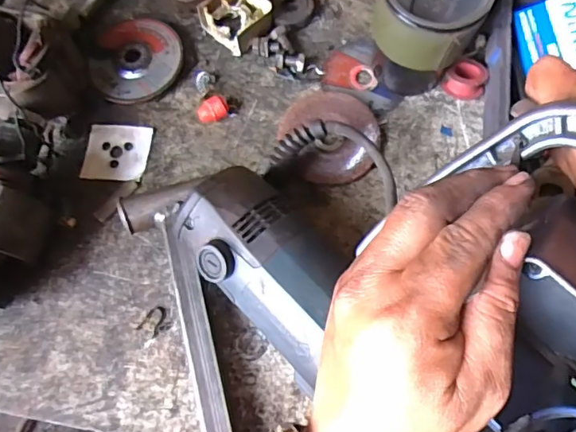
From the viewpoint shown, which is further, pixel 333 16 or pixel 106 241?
pixel 333 16

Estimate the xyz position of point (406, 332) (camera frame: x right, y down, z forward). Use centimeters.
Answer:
(4.5, 4.4, 19.2)

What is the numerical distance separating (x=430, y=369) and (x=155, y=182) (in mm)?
330

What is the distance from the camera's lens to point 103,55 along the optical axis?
0.499 meters

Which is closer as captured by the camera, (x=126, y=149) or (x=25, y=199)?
(x=25, y=199)

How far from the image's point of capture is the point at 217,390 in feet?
1.239

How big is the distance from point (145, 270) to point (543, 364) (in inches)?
12.13

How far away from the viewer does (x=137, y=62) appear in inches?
19.14

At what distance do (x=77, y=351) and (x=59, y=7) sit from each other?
34.6 centimetres

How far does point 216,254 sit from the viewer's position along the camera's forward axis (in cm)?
34.8

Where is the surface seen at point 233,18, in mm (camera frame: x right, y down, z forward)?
(-55, -198, 514)

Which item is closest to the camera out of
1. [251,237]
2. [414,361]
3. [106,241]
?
[414,361]

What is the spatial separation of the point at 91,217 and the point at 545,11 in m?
0.422

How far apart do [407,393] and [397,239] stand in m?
0.062

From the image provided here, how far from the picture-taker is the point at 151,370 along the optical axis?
1.333ft

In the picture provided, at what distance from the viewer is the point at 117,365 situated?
0.409 meters

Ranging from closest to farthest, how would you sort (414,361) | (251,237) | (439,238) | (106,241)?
(414,361)
(439,238)
(251,237)
(106,241)

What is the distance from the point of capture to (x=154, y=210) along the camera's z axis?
41.9 centimetres

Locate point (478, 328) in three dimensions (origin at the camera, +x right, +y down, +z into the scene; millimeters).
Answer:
(77, 46, 205)

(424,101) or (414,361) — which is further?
(424,101)

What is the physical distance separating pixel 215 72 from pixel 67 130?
0.487 ft

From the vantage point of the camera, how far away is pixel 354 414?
0.712 feet

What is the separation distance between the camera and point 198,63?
500 mm
